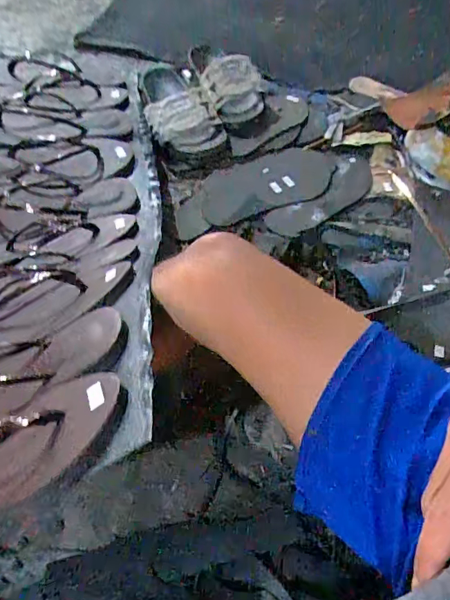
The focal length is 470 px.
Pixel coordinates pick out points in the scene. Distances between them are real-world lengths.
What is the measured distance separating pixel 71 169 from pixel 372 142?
0.535 metres

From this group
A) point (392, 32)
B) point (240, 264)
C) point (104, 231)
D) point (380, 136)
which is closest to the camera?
point (240, 264)

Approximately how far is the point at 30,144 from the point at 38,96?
0.341ft

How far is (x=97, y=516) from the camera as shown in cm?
49.4

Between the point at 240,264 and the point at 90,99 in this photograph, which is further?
the point at 90,99

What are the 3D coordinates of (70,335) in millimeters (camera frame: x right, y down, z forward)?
(-140, 34, 435)

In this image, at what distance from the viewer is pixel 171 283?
44.8 centimetres

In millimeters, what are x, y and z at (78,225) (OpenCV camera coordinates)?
(-186, -92, 632)

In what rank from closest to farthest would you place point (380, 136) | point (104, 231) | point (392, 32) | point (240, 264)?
point (240, 264) < point (104, 231) < point (392, 32) < point (380, 136)

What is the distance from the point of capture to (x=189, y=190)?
0.800 m

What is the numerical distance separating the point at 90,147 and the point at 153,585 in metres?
0.600

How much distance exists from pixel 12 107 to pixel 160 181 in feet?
0.792

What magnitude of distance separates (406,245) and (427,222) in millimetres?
65

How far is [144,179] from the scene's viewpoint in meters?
0.728

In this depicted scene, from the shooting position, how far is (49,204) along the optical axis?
2.191ft

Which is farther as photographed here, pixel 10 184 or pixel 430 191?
pixel 430 191

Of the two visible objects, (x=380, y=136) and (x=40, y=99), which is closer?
(x=40, y=99)

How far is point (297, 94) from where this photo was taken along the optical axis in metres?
0.955

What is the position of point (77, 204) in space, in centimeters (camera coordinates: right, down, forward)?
(-19.8, -12.7, 67.3)

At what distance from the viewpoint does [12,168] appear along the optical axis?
2.324 ft

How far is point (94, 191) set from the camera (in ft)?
2.278

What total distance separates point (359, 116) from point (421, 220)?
0.252 m

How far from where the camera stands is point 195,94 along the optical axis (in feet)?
2.732
